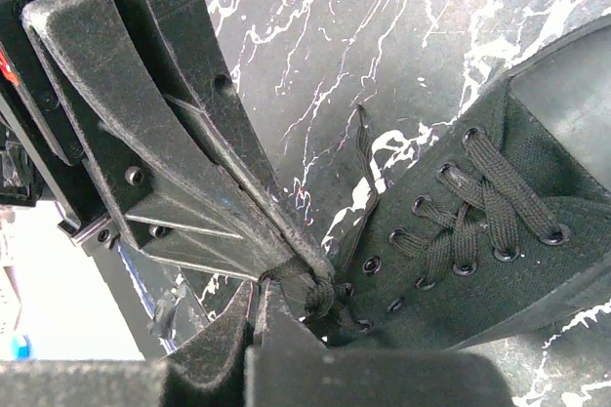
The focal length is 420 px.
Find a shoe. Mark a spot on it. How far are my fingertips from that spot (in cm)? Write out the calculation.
Where the fingertips would meet: at (259, 289), depth: about 14.9 cm
Shoe: at (532, 215), depth: about 14.5 cm
Forward = object depth - fingertip depth = 14.5 - 14.9 = -0.4 cm
Right of the fingertips: about 9.4 cm
Down from the fingertips: about -2.6 cm
Total distance = sqrt(forward^2 + right^2 + down^2) = sqrt((-0.4)^2 + 9.4^2 + (-2.6)^2) = 9.8 cm
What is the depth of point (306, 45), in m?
0.273
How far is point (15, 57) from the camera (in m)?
0.111
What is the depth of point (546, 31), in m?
0.180
